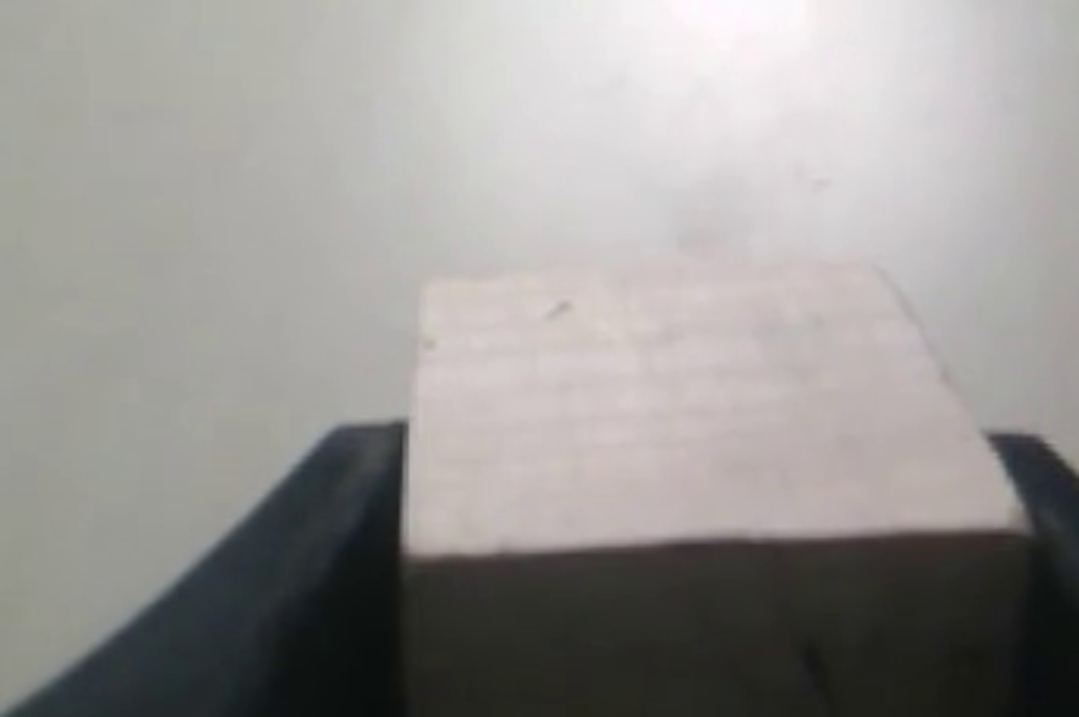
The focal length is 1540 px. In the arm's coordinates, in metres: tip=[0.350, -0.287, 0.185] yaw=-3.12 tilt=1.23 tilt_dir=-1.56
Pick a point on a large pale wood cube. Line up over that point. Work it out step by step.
Large pale wood cube: at (715, 533)
Spot straight below the gripper: (707, 544)
Error right in the image ≈ 0.000 m
Error up in the image ≈ -0.012 m
Image right, in the arm's axes = (cos(yaw), sin(yaw)) = (cos(-3.12), sin(-3.12)) = (-1.000, -0.022)
Image up, in the arm's axes = (-sin(yaw), cos(yaw)) = (0.022, -1.000)
Move = error right × image right + error up × image up = 0.000 × (-1.000, -0.022) + (-0.012) × (0.022, -1.000) = (0.000, 0.012) m
Goal = tip + move = (0.350, -0.287) + (0.000, 0.012) = (0.350, -0.275) m
Length of the move = √(0.000² + 0.012²) = 0.012 m
Lined up to begin with (within 0.02 m)? 0.012 < 0.02, so yes
